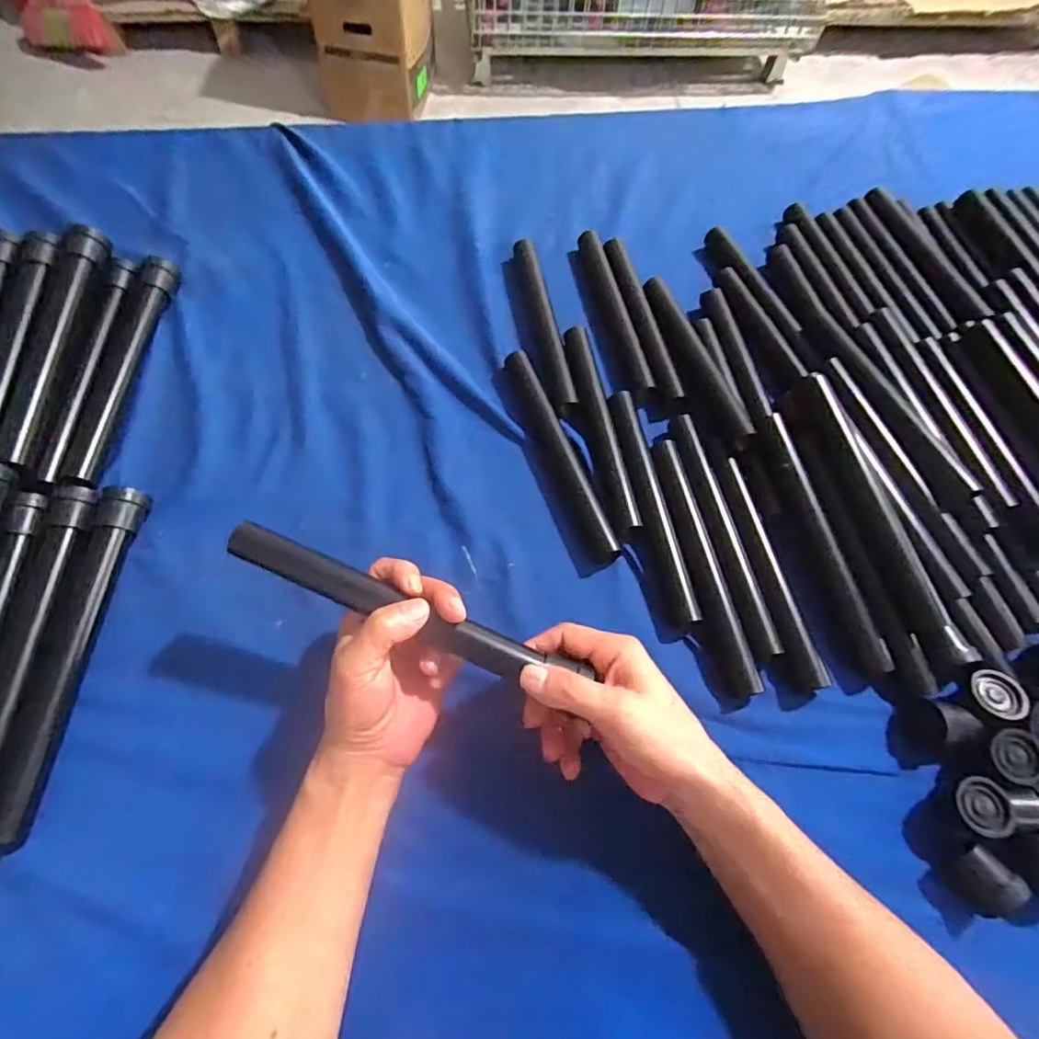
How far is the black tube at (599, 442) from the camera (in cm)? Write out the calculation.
Endpoints: (570, 329), (630, 533)
True size ~ 19.7 cm
Size in the image = sqrt((630 - 570)**2 + (533 - 329)**2) = 213 px
Focal length ~ 550 px
Distance from the camera = focal length * true size / size in the image = 550 * 19.7 / 213 = 50.9 cm
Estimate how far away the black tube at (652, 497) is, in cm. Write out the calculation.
Endpoints: (616, 392), (687, 632)
True size ~ 21.5 cm
Size in the image = sqrt((687 - 616)**2 + (632 - 392)**2) = 250 px
Distance from the camera = focal length * true size / size in the image = 550 * 21.5 / 250 = 47.3 cm
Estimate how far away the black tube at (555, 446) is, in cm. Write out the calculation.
Endpoints: (511, 355), (610, 563)
True size ~ 20.8 cm
Size in the image = sqrt((610 - 511)**2 + (563 - 355)**2) = 230 px
Distance from the camera = focal length * true size / size in the image = 550 * 20.8 / 230 = 49.7 cm
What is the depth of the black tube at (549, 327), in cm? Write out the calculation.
Endpoints: (518, 242), (568, 413)
True size ~ 18.1 cm
Size in the image = sqrt((568 - 518)**2 + (413 - 242)**2) = 178 px
Distance from the camera = focal length * true size / size in the image = 550 * 18.1 / 178 = 55.9 cm
